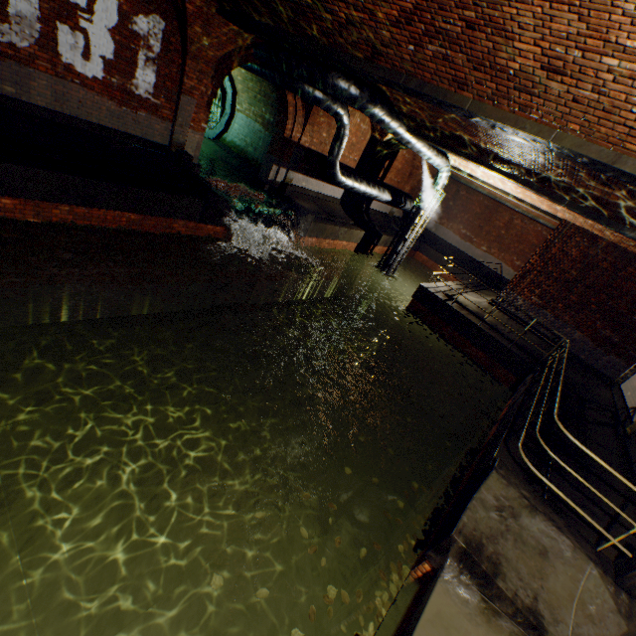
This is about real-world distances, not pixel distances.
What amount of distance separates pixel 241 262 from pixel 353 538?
9.80 meters

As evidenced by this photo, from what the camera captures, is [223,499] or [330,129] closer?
[223,499]

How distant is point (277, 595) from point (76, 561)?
4.00m

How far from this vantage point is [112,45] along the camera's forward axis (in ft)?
25.7

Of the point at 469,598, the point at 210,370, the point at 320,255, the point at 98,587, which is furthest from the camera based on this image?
the point at 320,255

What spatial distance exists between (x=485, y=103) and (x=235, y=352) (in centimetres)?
1069

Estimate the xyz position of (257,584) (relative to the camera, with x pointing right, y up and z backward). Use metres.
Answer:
(-1.28, -5.69, -6.79)

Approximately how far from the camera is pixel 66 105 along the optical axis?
798cm

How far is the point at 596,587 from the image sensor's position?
401 centimetres

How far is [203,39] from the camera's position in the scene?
8492mm

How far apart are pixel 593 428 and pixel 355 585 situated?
6.99 metres

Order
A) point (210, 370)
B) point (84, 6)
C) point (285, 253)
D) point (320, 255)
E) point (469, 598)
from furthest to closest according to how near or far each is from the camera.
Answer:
1. point (320, 255)
2. point (285, 253)
3. point (210, 370)
4. point (84, 6)
5. point (469, 598)

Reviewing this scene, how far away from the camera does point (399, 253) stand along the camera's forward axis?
621 inches

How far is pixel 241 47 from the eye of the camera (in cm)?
959

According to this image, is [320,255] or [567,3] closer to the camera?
[567,3]

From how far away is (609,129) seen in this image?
137 inches

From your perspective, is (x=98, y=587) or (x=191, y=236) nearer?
(x=98, y=587)

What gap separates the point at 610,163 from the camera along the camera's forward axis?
3754 millimetres

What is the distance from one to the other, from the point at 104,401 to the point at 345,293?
1400 cm

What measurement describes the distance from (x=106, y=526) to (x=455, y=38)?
10.3 meters

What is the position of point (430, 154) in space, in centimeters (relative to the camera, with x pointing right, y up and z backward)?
(432, 626, -1217)

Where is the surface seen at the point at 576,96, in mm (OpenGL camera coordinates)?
(2747, 2347, -3375)

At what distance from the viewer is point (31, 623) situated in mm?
5234
